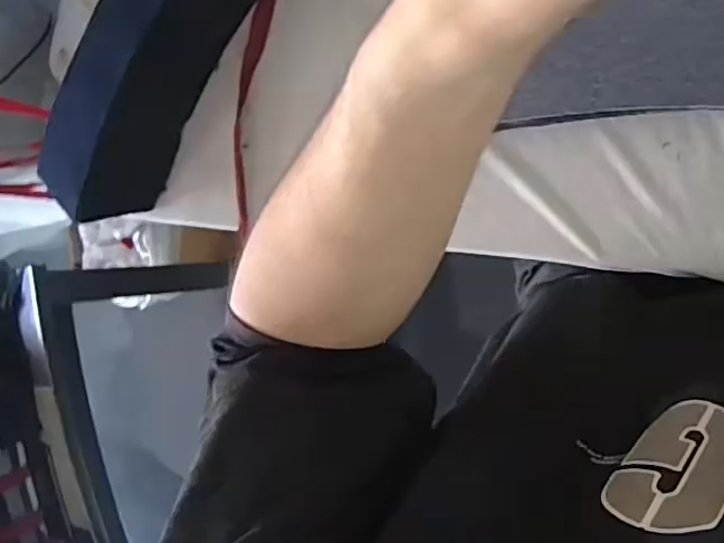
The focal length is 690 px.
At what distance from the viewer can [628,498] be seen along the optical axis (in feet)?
0.836

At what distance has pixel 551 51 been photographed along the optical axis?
1.448 feet

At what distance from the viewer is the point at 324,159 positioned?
223mm

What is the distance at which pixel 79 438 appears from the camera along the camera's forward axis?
3.099 feet

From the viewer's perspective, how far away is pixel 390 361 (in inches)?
12.54

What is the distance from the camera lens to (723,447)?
10.99 inches

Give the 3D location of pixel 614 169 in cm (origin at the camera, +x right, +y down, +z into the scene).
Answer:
(17.0, -7.0, 44.2)

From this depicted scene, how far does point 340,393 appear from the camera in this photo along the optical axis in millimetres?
288

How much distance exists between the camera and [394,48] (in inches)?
6.83

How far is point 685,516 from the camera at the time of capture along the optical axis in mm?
241
